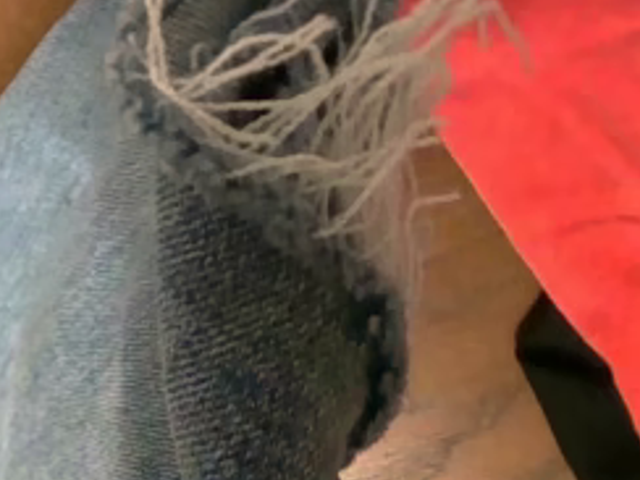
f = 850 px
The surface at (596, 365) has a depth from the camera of 21.3 cm.
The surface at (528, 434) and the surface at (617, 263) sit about 5.3 cm from each other.
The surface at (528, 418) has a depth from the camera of 22.4 cm.
